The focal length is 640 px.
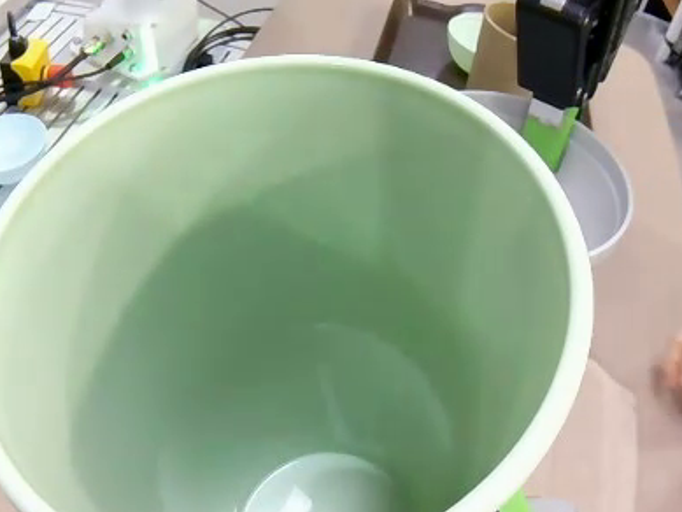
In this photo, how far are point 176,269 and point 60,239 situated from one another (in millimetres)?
31

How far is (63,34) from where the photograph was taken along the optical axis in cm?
97.8

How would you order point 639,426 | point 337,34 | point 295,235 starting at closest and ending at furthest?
point 295,235 → point 639,426 → point 337,34

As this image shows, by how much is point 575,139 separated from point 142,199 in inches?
9.41

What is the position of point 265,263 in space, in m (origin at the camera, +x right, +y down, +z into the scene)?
(-0.017, 0.002, 0.140)

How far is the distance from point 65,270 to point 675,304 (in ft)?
2.156

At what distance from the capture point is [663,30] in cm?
313.0

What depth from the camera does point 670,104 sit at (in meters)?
2.618

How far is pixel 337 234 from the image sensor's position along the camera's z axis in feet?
0.444

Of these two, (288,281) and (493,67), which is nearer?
(288,281)

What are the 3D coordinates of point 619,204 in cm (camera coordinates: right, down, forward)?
(12.7, -2.3, 27.0)

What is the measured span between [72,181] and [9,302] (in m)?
0.025

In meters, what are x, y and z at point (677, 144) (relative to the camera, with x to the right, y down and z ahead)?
(1.437, -0.470, 2.425)

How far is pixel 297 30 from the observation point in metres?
0.825

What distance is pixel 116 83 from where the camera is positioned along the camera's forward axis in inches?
35.67

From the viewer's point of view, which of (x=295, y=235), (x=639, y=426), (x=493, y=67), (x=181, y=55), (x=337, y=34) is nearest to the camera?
(x=295, y=235)

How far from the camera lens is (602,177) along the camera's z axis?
0.928ft

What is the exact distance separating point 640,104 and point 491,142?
0.895 m

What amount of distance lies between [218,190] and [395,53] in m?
0.747

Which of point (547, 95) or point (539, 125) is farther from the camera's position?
point (539, 125)

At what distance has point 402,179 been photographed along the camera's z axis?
0.393 feet

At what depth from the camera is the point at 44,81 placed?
83.3cm

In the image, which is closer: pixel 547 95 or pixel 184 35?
pixel 547 95
